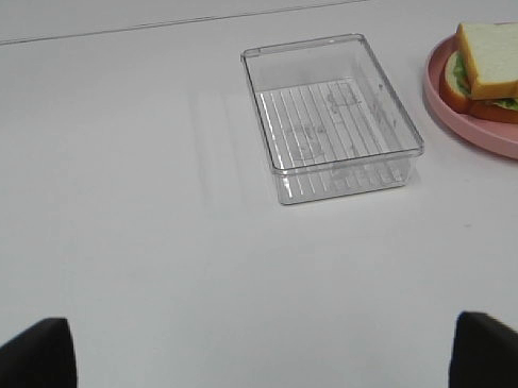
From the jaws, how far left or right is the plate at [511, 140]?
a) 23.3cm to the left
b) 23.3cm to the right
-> b
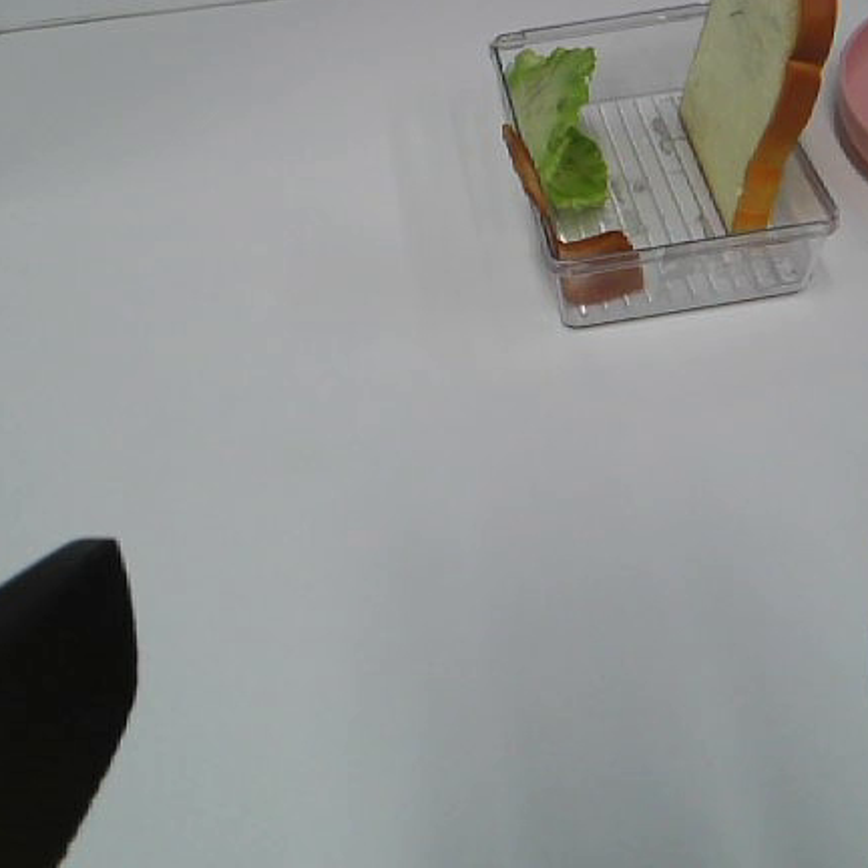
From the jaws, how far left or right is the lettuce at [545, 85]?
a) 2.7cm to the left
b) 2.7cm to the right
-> b
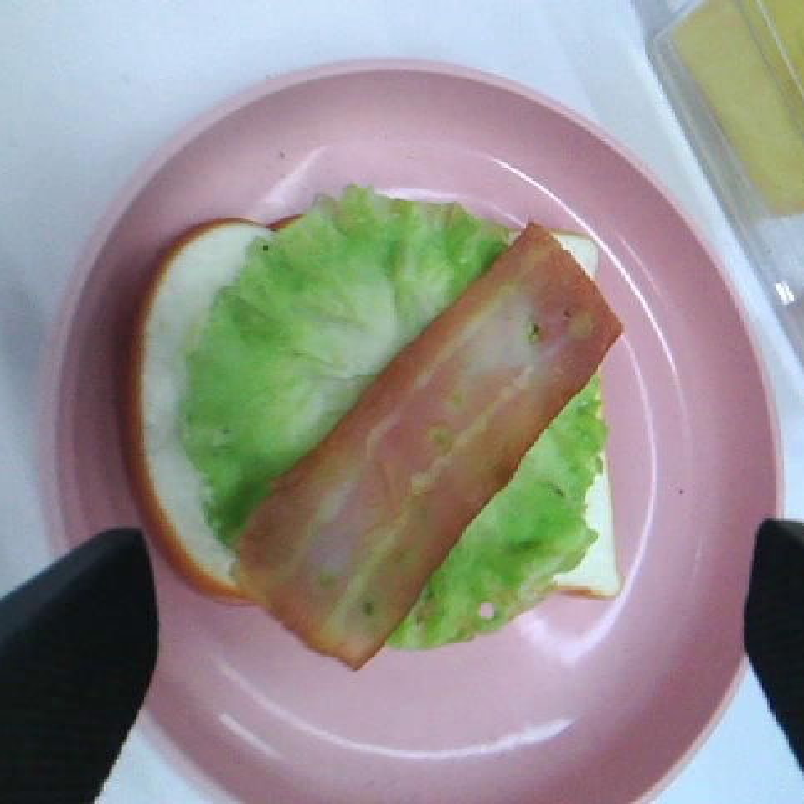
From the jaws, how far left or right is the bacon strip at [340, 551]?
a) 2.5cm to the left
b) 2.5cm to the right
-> a
